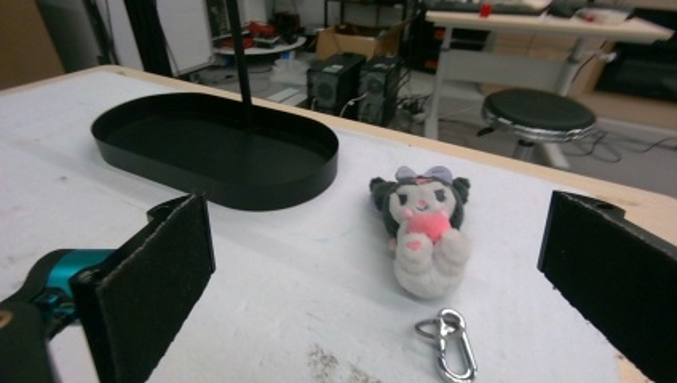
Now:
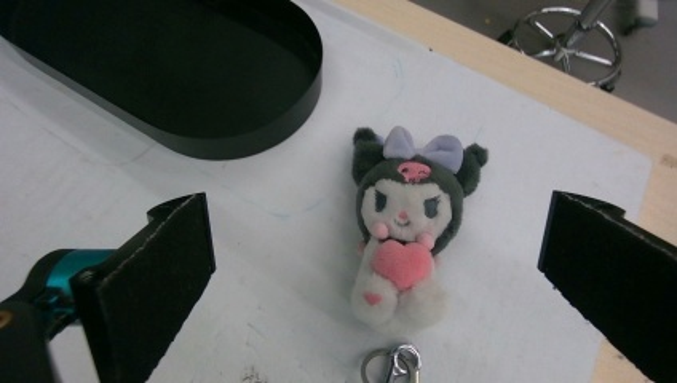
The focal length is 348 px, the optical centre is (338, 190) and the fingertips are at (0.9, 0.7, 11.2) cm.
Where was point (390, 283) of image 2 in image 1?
[424, 235]
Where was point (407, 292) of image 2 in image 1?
[439, 240]
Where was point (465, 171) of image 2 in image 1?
[457, 186]
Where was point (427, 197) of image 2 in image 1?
[435, 188]
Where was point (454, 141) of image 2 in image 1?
[444, 168]
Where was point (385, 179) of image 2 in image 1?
[403, 185]
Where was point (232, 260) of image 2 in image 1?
[286, 270]
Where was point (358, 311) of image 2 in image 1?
[403, 265]
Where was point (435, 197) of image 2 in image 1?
[440, 189]
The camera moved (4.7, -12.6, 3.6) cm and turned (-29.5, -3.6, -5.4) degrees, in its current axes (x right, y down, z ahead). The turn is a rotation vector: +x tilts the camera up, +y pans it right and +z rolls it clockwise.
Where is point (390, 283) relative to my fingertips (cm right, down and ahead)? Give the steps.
Match in image 1: (424, 235)
Lens distortion: small
Without the rotation = (424, 235) rotated by (29.5, 3.6, 5.4) degrees = (458, 58)
Disparity in y = 58 - 283 = -225 px
Pixels from centre = 58 - 190 = -132 px
Depth = (focal length · move down - pixels from centre · move ahead) / disparity = (348 · (-12.6) - (-132) · 3.6) / (-225) = (-4384.8 - (-475.2)) / (-225) = -3909.6 / (-225) = 17.4 cm
Right of the camera = (x - centre x) · depth / focal length = (390 - 338) · 17.4 / 348 = 2.6 cm
Down from the camera = (y - centre y) · depth / focal length = (283 - 190) · 17.4 / 348 = 4.6 cm
From the fingertips = (right, down, depth) - fingertips = (2.6, 4.6, 17.4) - (0.9, 0.7, 11.2) = (1.7, 3.9, 6.2) cm
Is that point where the fingertips would close? no
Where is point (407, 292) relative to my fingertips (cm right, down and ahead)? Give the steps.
Match in image 1: (439, 240)
Lens distortion: small
Without the rotation = (439, 240) rotated by (29.5, 3.6, 5.4) degrees = (473, 65)
Disparity in y = 65 - 292 = -227 px
Pixels from centre = 65 - 190 = -125 px
Depth = (focal length · move down - pixels from centre · move ahead) / disparity = (348 · (-12.6) - (-125) · 3.6) / (-227) = (-4384.8 - (-450)) / (-227) = -3934.8 / (-227) = 17.3 cm
Right of the camera = (x - centre x) · depth / focal length = (407 - 338) · 17.3 / 348 = 3.4 cm
Down from the camera = (y - centre y) · depth / focal length = (292 - 190) · 17.3 / 348 = 5.1 cm
From the fingertips = (right, down, depth) - fingertips = (3.4, 5.1, 17.3) - (0.9, 0.7, 11.2) = (2.5, 4.4, 6.1) cm
Is that point where the fingertips would close? no
